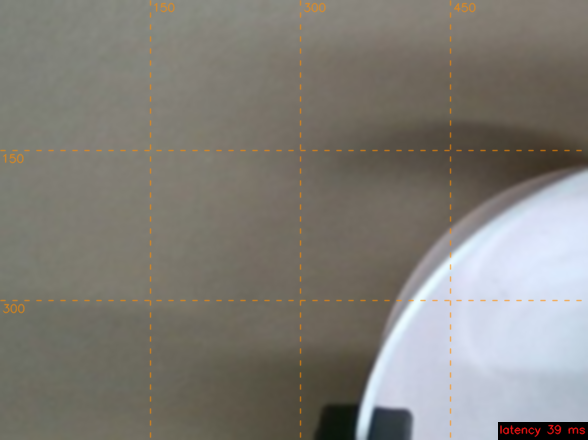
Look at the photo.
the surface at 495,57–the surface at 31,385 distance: 14 centimetres
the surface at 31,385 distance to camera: 22 centimetres
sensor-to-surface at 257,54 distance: 19 centimetres
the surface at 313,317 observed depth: 20 centimetres
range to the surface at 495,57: 18 centimetres
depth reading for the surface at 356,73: 19 centimetres
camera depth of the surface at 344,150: 19 centimetres
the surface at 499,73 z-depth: 18 centimetres
